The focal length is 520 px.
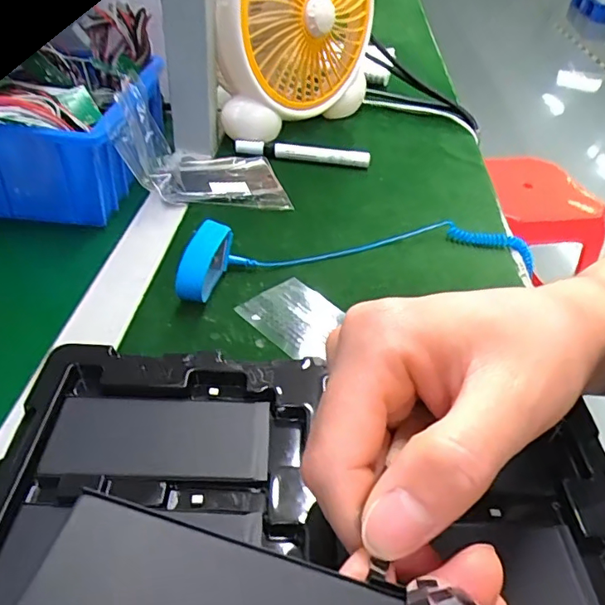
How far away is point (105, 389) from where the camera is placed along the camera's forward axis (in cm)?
25.9

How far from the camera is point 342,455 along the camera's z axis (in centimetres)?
13.9

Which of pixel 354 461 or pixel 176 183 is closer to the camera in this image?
pixel 354 461

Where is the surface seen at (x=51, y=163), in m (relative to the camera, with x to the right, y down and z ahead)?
(-0.192, -0.107, 0.403)

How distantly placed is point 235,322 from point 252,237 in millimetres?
102

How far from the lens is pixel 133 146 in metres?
0.424

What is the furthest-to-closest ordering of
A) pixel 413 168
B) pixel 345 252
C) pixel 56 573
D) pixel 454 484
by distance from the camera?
pixel 413 168
pixel 345 252
pixel 454 484
pixel 56 573

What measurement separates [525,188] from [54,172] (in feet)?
3.485

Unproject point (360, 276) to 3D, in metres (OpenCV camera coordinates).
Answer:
(0.046, -0.021, 0.416)

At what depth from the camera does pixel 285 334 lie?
364mm

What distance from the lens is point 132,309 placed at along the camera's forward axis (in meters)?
0.372

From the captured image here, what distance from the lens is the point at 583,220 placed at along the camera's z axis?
1136 mm

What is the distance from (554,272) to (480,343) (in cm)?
112.6

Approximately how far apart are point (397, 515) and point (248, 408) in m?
0.141

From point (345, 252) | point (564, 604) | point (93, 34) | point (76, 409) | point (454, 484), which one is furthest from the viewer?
point (93, 34)

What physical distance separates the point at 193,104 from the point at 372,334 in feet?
1.366

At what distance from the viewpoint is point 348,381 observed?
14.7 cm

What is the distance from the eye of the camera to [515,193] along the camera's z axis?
46.61 inches

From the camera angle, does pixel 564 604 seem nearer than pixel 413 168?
Yes

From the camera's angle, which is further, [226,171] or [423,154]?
[423,154]

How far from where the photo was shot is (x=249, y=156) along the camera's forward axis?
54.6 centimetres

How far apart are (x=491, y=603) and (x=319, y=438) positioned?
56 millimetres

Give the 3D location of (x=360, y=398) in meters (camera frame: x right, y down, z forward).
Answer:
(0.016, 0.026, 0.145)
